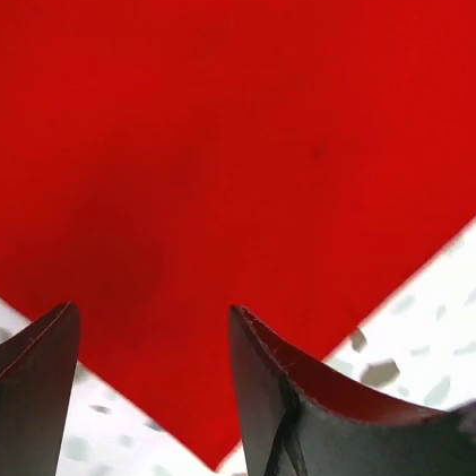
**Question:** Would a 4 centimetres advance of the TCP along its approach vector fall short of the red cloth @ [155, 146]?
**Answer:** Yes

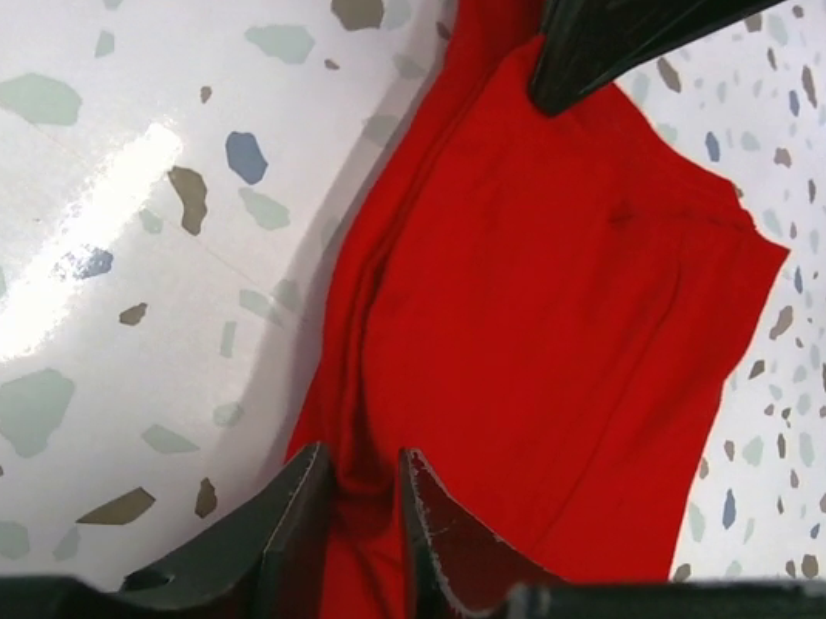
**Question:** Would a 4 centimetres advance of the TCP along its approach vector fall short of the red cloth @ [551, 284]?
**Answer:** Yes

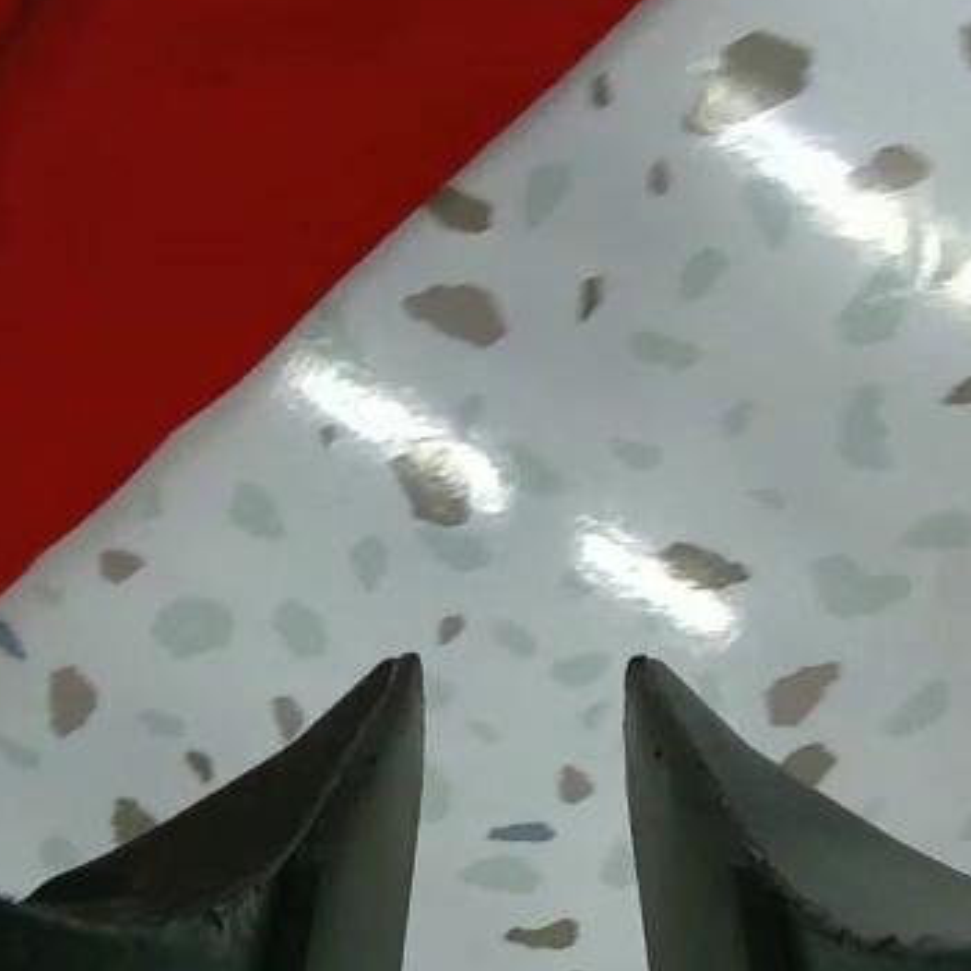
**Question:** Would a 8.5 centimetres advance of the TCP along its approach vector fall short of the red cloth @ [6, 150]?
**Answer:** Yes

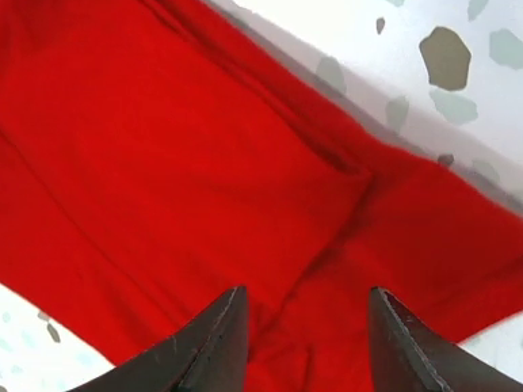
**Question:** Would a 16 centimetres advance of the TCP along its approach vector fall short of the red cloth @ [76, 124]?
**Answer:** No

